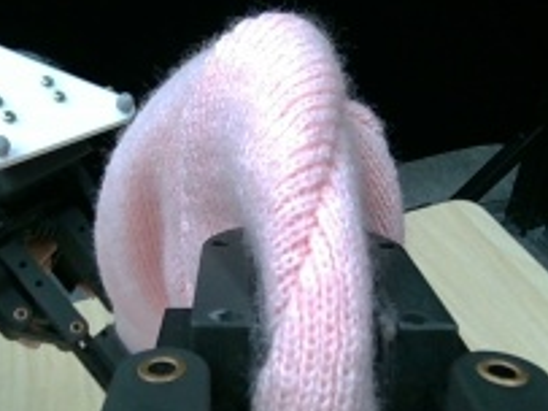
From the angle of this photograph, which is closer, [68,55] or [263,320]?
[263,320]

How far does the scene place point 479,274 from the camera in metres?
0.545

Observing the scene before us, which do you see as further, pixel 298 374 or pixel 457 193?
pixel 457 193

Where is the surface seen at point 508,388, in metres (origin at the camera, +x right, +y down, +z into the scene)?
(0.027, 0.021, 0.067)

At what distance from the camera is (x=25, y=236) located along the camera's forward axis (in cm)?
23.9

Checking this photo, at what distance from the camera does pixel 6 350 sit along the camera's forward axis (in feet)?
1.573

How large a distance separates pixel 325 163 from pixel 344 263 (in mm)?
16

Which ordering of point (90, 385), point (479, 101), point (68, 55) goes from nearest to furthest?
point (90, 385)
point (68, 55)
point (479, 101)

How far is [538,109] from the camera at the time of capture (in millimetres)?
1453

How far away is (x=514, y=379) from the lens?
0.228ft

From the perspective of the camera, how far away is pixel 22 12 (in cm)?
98.2

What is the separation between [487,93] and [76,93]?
4.660 feet

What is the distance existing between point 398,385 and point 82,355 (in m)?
0.179

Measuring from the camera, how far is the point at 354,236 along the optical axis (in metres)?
0.083

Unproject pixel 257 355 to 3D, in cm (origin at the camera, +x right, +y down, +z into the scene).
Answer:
(-0.2, 2.0, 7.9)

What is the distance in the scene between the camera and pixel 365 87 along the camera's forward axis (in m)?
1.339

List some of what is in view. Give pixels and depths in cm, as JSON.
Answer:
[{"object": "fabric", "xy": [290, 220], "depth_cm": 8.4}]

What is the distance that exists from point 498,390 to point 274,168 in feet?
0.138
